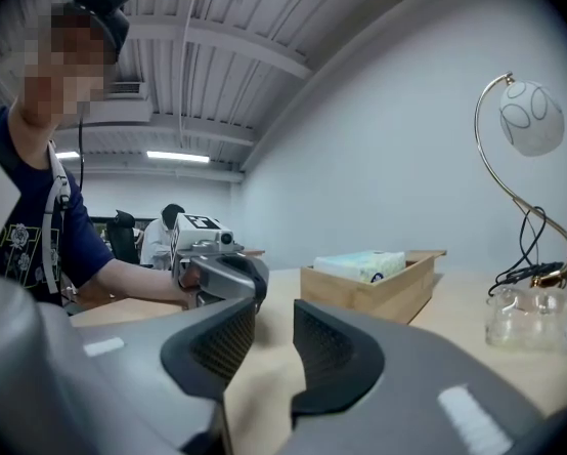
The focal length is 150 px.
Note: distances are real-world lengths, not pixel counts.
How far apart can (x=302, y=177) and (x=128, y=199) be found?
4.421 metres

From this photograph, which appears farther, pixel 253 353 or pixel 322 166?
pixel 322 166

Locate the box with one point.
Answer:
(379, 293)

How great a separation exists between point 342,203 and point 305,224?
1.800 feet

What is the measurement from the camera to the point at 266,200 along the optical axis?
101.99 inches

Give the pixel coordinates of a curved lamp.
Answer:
(527, 120)

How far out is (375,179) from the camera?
43.22 inches

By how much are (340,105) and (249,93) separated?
1618 millimetres

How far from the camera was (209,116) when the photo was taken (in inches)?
91.56

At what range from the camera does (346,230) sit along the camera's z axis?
4.391 feet

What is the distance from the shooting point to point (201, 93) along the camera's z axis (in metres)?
1.812

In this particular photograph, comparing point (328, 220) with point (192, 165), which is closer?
point (328, 220)

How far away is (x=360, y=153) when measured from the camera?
1.179 meters

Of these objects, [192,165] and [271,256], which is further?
[192,165]

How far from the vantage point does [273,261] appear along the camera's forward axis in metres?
2.386

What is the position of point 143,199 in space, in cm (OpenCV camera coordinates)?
(-364.1, -74.6, 312.5)

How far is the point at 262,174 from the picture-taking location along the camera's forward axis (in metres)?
2.740

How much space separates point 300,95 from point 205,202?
11.198 feet

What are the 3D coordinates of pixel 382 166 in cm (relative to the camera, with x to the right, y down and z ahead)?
(75.7, -46.0, 104.0)
